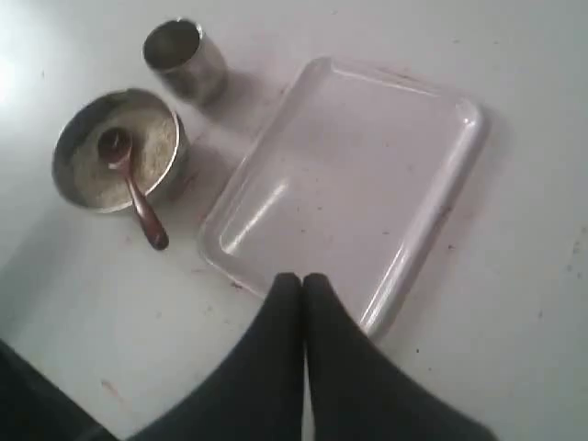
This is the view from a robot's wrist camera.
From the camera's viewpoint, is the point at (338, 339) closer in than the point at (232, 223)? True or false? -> true
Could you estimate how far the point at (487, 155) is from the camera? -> 0.435 metres
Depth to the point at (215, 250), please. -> 0.450 metres
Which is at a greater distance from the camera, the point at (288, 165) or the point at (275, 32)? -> the point at (275, 32)
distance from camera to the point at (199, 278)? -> 0.440 metres
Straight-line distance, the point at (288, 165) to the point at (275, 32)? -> 0.192 metres
